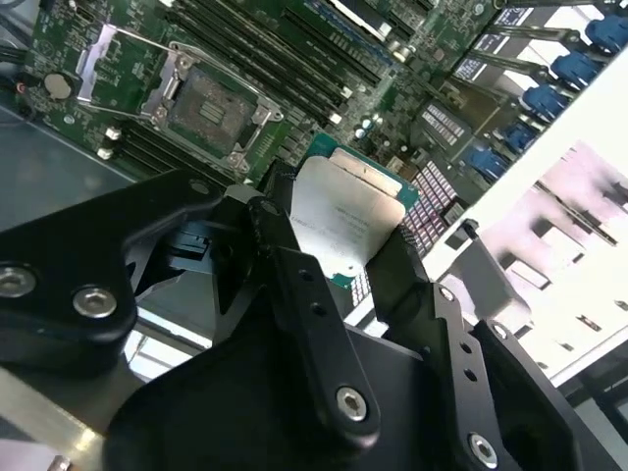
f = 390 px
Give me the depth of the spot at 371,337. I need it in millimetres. About 92mm from the camera.
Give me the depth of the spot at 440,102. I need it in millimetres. About 292mm from the camera.
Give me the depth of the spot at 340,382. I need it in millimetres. About 66mm from the camera.
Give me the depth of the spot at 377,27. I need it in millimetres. About 232mm from the camera.
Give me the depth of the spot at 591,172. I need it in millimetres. About 363mm from the camera.
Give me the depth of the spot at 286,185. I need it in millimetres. About 137mm from the camera.
